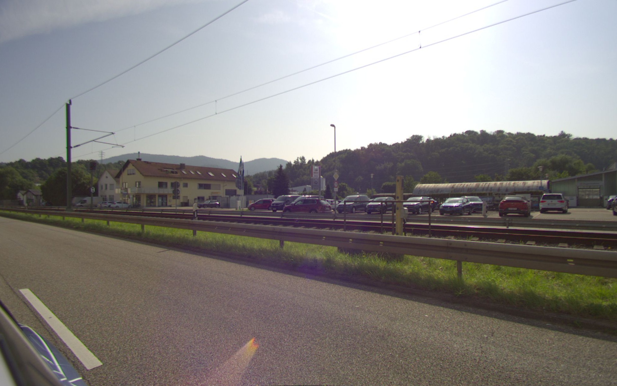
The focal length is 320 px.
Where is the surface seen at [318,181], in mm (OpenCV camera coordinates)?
(1662, -1042, 34863)

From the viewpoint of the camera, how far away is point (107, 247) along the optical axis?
402 inches

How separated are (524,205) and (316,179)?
18.7m

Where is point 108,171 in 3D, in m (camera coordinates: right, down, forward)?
(-48.60, -4.88, 79.74)

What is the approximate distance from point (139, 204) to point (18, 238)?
57462mm

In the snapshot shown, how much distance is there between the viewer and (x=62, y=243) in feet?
37.3

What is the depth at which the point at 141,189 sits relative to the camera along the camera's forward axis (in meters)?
65.4

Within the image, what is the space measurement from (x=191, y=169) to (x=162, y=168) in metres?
7.89

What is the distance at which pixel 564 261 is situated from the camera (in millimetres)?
4087

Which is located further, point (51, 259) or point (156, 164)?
point (156, 164)

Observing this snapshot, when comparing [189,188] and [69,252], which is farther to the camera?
[189,188]

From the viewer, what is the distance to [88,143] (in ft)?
93.1

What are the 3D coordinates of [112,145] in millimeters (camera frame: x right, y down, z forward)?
(-17837, -4190, 29890)

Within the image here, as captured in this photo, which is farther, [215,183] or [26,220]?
[215,183]

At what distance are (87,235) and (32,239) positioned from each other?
1880mm

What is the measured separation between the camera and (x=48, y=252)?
948cm

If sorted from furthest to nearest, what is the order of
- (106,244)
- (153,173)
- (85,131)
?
(153,173) > (85,131) > (106,244)

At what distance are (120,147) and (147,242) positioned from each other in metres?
23.7

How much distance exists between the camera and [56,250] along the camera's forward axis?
9891 mm

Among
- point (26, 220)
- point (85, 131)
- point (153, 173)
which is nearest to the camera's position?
point (26, 220)

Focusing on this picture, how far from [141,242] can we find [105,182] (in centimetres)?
8169

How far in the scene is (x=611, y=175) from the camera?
44.7 metres

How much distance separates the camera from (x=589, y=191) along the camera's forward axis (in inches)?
2265
